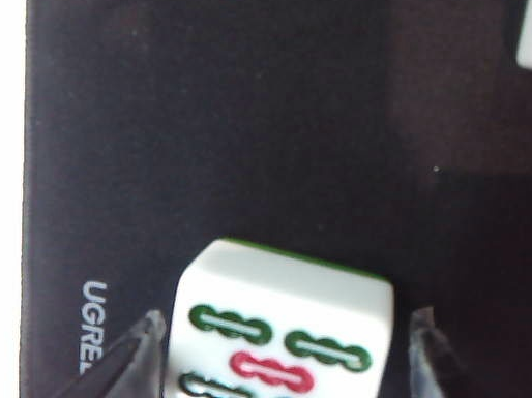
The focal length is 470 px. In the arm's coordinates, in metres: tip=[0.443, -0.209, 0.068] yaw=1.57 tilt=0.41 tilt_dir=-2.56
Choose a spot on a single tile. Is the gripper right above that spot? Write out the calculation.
Single tile: at (283, 330)
Spot straight below the gripper: (281, 339)
Error right in the picture ≈ 0.001 m
Error up in the picture ≈ 0.003 m
Picture right, in the arm's axes = (cos(yaw), sin(yaw)) = (cos(1.57), sin(1.57)) = (0.001, 1.000)
Picture up, in the arm's axes = (-sin(yaw), cos(yaw)) = (-1.000, 0.001)
Move = error right × picture right + error up × picture up = 0.001 × (0.001, 1.000) + 0.003 × (-1.000, 0.001) = (-0.003, 0.001) m
Goal = tip + move = (0.443, -0.209) + (-0.003, 0.001) = (0.440, -0.208) m
Length of the move = √((-0.003)² + 0.001²) = 0.003 m
Lined up (within 0.02 m)? 0.003 < 0.02, so yes
